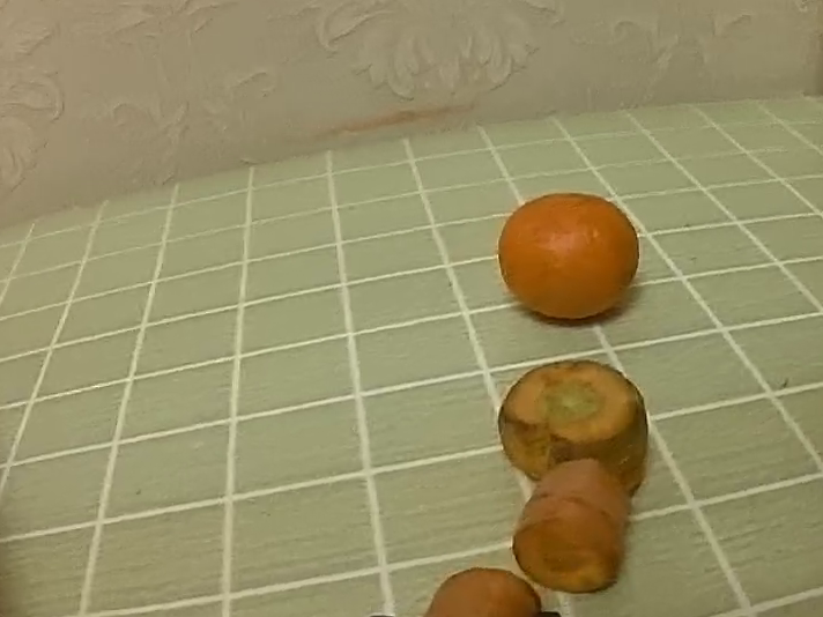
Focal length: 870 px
[request] Set the gripper width for the small orange fruit at (568, 245): how wide is it?
[reply] approx. 0.043 m
[request] What is the distance between the camera and the small orange fruit at (568, 245)?
[reply] approx. 0.250 m
